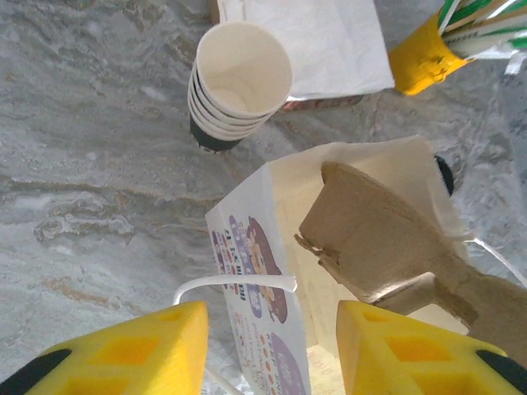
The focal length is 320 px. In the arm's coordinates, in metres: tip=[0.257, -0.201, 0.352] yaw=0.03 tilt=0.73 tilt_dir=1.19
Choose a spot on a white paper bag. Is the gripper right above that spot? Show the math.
White paper bag: pixel (284, 331)
Where the gripper would land: (180, 279)
Error right in the picture ≈ 0.045 m
Error up in the picture ≈ -0.024 m
Picture right, in the arm's axes = (cos(yaw), sin(yaw)) = (cos(0.03), sin(0.03)) = (1.000, 0.030)
Picture up, in the arm's axes = (-sin(yaw), cos(yaw)) = (-0.030, 1.000)
Move = error right · picture right + error up · picture up = 0.045 · (1.000, 0.030) + (-0.024) · (-0.030, 1.000) = (0.046, -0.023) m
New position = tip + move = (0.257, -0.201) + (0.046, -0.023) = (0.303, -0.224) m
Length of the move = √(0.046² + (-0.023)²) = 0.051 m
Lined up (within 0.02 m)? 0.051 ≥ 0.02, so no
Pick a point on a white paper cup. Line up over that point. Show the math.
White paper cup: pixel (244, 69)
Where the gripper would land: (180, 279)
Error right in the picture ≈ 0.042 m
Error up in the picture ≈ 0.220 m
Picture right, in the arm's axes = (cos(yaw), sin(yaw)) = (cos(0.03), sin(0.03)) = (1.000, 0.030)
Picture up, in the arm's axes = (-sin(yaw), cos(yaw)) = (-0.030, 1.000)
Move = error right · picture right + error up · picture up = 0.042 · (1.000, 0.030) + 0.220 · (-0.030, 1.000) = (0.035, 0.221) m
New position = tip + move = (0.257, -0.201) + (0.035, 0.221) = (0.292, 0.020) m
Length of the move = √(0.035² + 0.221²) = 0.224 m
Lined up to begin with (within 0.02 m)? 0.224 ≥ 0.02, so no
